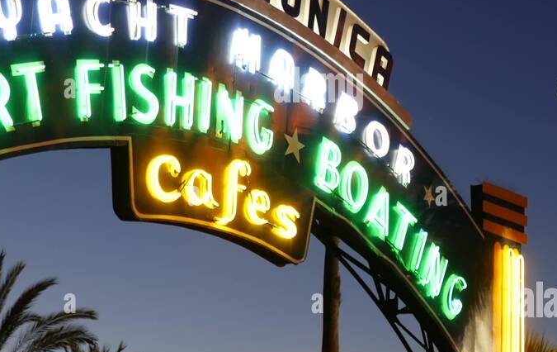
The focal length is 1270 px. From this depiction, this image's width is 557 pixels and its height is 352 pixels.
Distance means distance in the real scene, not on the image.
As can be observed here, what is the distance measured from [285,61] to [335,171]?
1797 mm

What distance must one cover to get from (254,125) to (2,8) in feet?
13.7

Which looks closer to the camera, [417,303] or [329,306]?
[417,303]

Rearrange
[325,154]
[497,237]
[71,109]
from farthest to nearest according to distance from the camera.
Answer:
[497,237] → [325,154] → [71,109]

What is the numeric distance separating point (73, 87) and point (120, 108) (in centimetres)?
71

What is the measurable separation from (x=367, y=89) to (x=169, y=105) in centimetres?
463

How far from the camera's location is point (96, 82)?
1518 centimetres

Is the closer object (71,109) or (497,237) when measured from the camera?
(71,109)

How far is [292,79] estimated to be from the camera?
58.9ft

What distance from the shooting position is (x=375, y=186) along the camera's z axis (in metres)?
19.2

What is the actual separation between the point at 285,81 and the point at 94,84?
3537mm

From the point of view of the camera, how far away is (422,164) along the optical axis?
808 inches

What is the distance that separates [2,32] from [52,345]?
16.5 metres

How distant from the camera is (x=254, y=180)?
1713 centimetres

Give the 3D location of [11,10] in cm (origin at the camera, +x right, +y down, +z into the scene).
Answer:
(-304, -188, 1442)

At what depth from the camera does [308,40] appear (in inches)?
728

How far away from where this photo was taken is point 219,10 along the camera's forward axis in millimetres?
16900

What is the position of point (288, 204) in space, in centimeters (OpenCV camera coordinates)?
(14, 39, 1748)

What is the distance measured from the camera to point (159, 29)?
630 inches

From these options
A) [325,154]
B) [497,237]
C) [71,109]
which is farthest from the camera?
[497,237]

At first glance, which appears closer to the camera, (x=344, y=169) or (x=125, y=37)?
(x=125, y=37)

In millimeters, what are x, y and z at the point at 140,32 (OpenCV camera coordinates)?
(-1713, -1780, 15733)

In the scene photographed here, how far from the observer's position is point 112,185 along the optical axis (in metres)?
15.6
